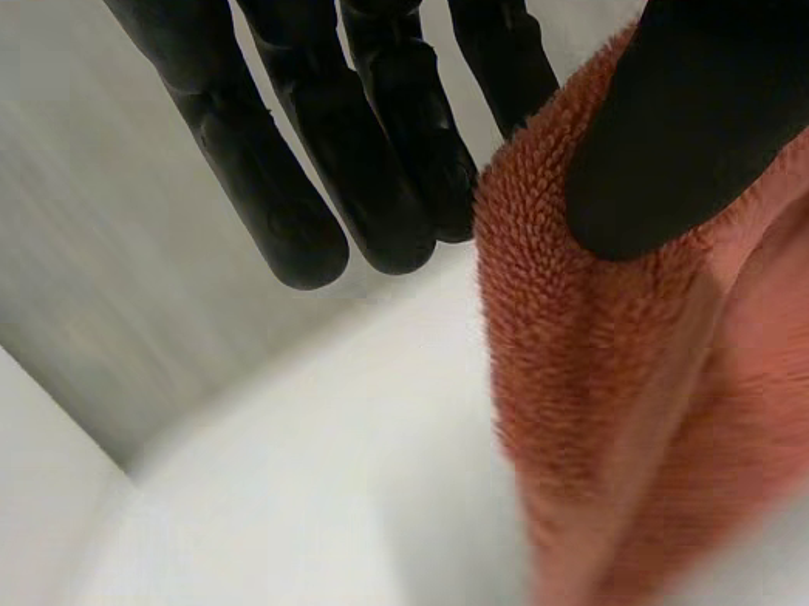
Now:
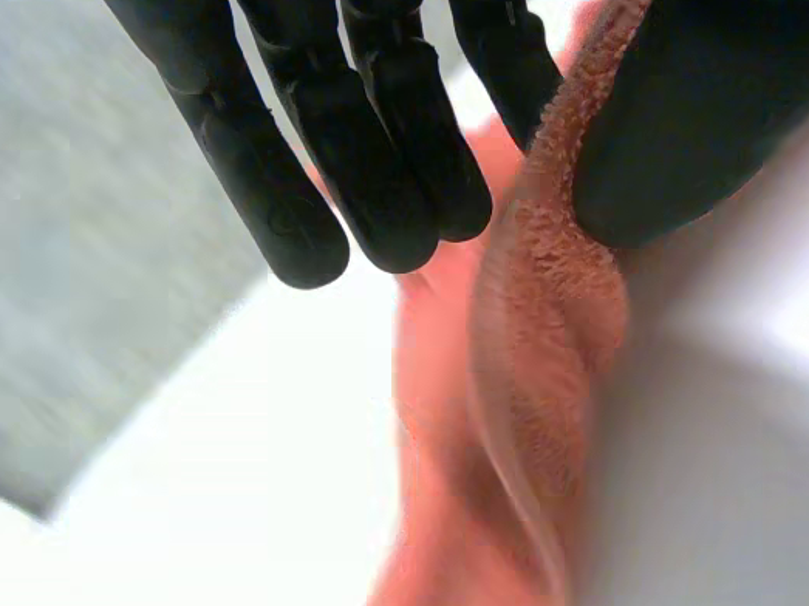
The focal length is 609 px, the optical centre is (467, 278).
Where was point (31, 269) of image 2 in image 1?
[182, 221]
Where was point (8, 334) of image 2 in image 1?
[143, 279]
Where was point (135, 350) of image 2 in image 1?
[253, 324]
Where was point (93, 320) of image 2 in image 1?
[223, 285]
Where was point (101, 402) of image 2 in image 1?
[207, 368]
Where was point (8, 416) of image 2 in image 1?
[120, 359]
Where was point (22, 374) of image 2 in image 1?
[144, 321]
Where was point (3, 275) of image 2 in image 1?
[155, 221]
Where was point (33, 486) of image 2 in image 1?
[123, 433]
